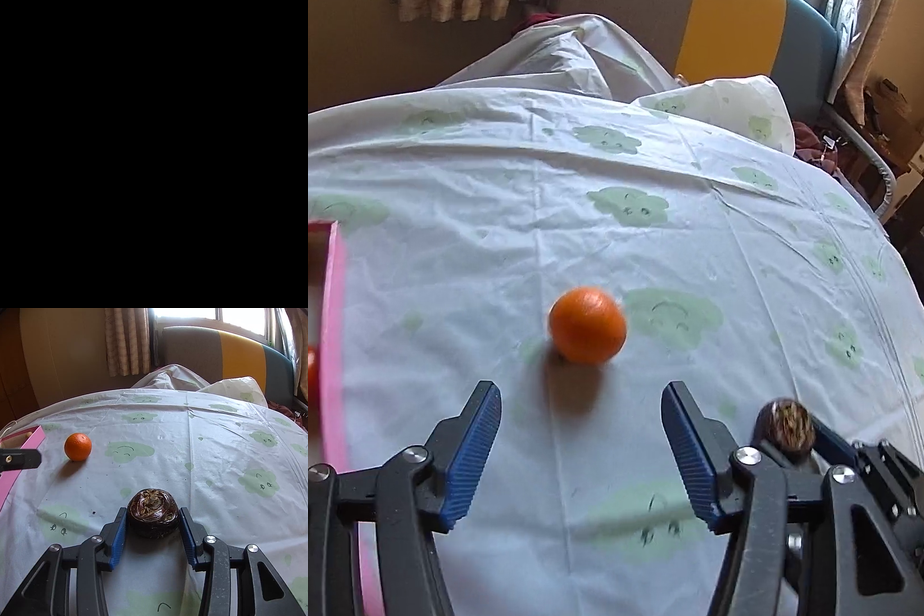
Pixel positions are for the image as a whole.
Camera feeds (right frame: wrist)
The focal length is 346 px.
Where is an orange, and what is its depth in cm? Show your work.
Pixel: (587, 326)
Endpoints: (547, 326), (626, 326)
Size in the image = 626 - 547 = 79 px
Physical size ≈ 3.8 cm
Depth = focal length * physical size / size in the image = 346 * 3.8 / 79 = 16.6 cm
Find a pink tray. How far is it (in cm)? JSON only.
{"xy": [333, 308], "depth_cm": 13.9}
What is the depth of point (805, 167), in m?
0.426
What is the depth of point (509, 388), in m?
0.162
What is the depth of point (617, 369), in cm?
18.1
